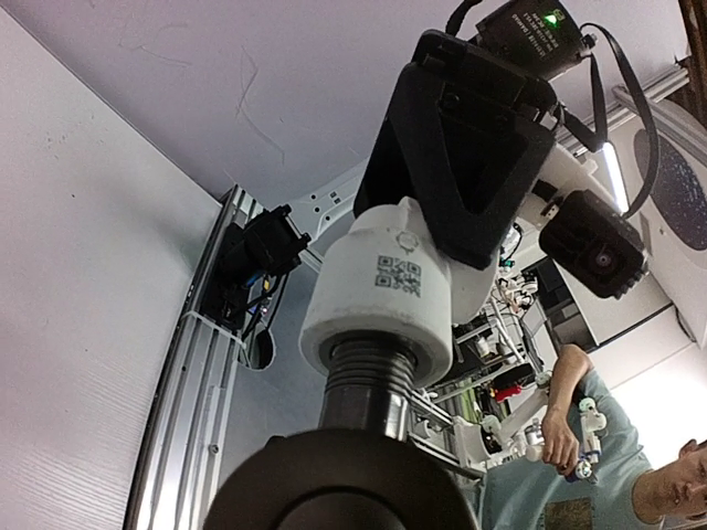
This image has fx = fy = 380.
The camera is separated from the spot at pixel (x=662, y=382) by 305 cm.
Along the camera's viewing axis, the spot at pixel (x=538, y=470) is 80 cm out.
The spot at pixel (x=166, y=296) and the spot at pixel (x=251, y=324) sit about 14 cm from each other.
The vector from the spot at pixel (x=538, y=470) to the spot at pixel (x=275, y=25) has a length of 115 cm.
